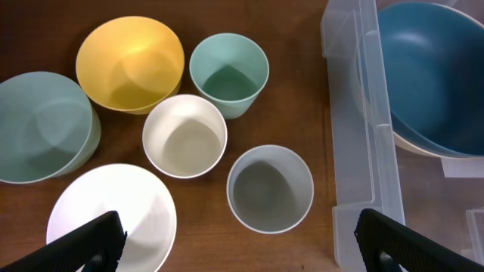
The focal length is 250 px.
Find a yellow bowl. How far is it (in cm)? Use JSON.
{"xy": [130, 62], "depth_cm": 32.3}
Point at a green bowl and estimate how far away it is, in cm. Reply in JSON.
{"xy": [41, 124], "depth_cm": 29.4}
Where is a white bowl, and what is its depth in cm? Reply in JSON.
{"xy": [113, 192], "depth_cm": 27.1}
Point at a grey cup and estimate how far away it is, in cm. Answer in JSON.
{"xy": [270, 188], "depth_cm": 29.1}
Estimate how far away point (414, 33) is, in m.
0.334
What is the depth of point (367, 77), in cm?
19.8
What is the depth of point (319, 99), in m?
0.331
